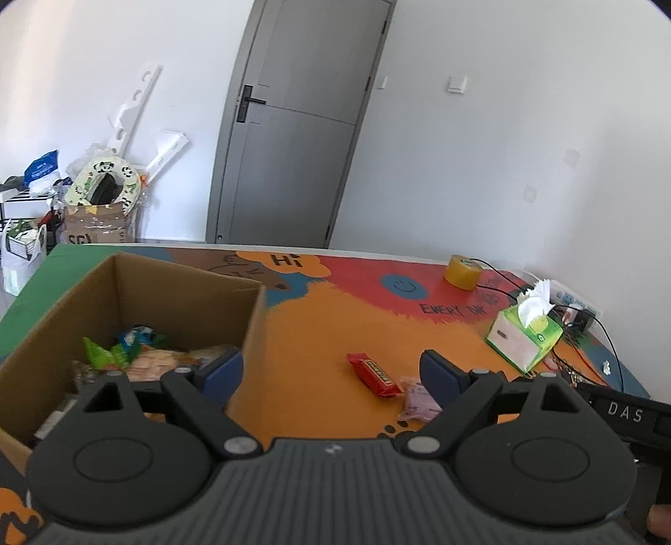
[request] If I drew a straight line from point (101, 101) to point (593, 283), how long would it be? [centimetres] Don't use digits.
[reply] Two hundred thirty-six centimetres
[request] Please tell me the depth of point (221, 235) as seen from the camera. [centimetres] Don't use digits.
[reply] One hundred ninety-five centimetres
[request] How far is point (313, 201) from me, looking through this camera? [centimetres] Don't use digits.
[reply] Two hundred eight centimetres
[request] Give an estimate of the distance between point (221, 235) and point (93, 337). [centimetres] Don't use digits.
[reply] One hundred eighty-five centimetres
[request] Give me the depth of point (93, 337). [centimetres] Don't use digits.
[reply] Twenty-one centimetres
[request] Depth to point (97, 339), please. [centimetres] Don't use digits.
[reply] Twenty-one centimetres
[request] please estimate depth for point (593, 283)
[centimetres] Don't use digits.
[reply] Sixty-five centimetres
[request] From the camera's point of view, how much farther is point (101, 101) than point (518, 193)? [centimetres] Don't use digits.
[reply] Twenty-nine centimetres
